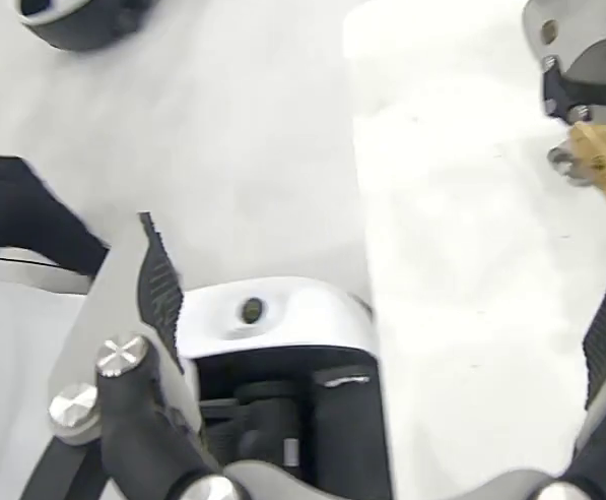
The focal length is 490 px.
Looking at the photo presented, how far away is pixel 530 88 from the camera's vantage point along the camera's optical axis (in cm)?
42.0

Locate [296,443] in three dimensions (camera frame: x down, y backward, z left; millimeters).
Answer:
(337, -896, 2)

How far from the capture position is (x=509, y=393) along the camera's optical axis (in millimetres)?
350

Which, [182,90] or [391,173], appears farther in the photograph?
[182,90]

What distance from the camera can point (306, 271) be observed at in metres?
1.317

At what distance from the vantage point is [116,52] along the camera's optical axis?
7.454 ft

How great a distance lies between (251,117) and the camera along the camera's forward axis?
64.35 inches

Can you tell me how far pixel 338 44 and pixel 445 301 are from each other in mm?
1369

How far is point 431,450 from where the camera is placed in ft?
1.203

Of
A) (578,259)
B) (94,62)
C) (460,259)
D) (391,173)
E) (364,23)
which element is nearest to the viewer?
(578,259)

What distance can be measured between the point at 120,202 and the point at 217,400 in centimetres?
107.8

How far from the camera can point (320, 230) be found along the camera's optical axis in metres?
1.339

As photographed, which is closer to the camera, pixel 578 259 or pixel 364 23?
pixel 578 259

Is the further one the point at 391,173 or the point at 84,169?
the point at 84,169

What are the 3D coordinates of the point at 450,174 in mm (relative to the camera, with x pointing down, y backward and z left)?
(-70, -433, -140)

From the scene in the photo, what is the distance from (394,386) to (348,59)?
0.369 m

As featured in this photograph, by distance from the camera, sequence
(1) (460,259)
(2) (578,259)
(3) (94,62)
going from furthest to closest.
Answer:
(3) (94,62), (1) (460,259), (2) (578,259)

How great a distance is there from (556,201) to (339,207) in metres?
0.968

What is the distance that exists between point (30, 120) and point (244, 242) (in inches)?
63.25

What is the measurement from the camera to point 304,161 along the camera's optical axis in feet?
4.754

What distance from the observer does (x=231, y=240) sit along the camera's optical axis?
1.479 meters

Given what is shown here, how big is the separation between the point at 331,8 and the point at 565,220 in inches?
60.23

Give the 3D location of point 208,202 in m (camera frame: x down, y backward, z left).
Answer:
(-0.152, -1.584, 0.284)
